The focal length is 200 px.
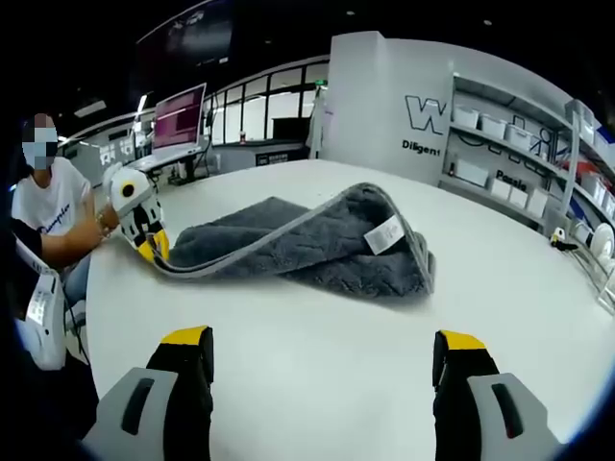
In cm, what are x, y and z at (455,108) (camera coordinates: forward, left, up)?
(134.7, -137.6, 132.0)

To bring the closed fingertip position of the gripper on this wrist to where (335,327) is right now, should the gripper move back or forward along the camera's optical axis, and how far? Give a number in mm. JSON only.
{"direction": "forward", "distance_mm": 63}

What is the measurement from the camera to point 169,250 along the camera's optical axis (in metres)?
0.245

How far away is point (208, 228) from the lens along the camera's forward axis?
0.874 feet

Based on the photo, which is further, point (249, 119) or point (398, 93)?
point (249, 119)

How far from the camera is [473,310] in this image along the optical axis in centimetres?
20.3

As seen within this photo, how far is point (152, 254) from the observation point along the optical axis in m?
0.220

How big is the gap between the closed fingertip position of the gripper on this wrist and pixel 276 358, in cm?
7.4

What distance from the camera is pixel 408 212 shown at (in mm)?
488

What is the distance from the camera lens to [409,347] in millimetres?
168

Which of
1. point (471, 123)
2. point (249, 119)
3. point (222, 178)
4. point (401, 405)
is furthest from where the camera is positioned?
point (249, 119)

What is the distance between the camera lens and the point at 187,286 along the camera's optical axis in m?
0.216

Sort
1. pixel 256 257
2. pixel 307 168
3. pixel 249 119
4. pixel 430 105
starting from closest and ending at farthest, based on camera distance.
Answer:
1. pixel 256 257
2. pixel 307 168
3. pixel 430 105
4. pixel 249 119

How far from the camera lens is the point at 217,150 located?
236.8cm

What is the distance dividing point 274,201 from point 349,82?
8.821ft

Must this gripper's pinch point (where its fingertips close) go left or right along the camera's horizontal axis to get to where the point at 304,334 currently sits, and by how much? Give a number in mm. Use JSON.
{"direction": "left", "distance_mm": 24}

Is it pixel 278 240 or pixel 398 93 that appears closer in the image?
pixel 278 240

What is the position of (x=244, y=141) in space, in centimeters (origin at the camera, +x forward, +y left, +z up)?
(242.6, 100.1, 135.3)

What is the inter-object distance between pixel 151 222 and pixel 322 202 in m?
0.380

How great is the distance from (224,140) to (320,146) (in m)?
3.885

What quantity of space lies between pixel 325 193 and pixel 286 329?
44.3 centimetres

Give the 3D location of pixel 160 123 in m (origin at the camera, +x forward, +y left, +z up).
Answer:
(0.552, 0.657, 0.491)

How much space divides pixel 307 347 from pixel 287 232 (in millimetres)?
128

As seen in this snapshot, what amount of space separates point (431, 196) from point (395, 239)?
58.1 centimetres

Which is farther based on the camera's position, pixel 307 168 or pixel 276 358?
pixel 307 168

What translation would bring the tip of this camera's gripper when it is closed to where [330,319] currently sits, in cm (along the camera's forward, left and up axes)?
(7.2, -0.2, -2.7)

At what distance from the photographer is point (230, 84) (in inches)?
150.95
